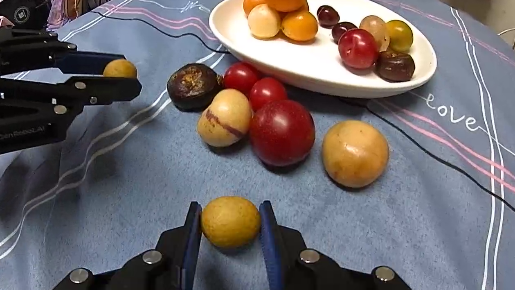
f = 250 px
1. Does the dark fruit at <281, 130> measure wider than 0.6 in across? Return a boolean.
true
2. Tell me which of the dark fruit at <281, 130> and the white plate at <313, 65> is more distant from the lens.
The white plate sits farther back.
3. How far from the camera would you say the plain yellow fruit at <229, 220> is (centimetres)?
10.5 cm from the camera.
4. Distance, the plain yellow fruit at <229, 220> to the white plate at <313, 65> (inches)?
Just about 7.0 in.
